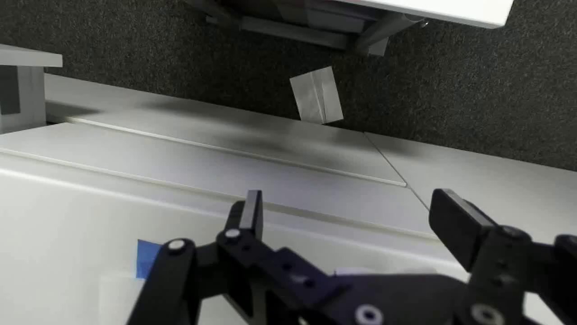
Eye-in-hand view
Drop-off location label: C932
Prompt: Could you estimate how far point (493,143) is from the camera? No need to be exact.
Response: ~1131 millimeters

Prompt: closest to cam between point (401,208) and point (153,86)?
Response: Point (401,208)

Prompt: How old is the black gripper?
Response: Can't tell from the photo.

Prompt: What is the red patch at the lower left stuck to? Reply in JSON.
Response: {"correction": "the patch is blue, not red", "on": "a white surface"}

Prompt: Range to the floor at (135,63)? No need to be exact.
Response: ~1171 millimeters

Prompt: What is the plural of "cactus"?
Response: Cacti or cactuses

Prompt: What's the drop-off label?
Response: The drop-off label is C932.

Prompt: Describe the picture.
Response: A black gripper is seen from above over white panelled surfaces, with a dark speckled floor beyond them.

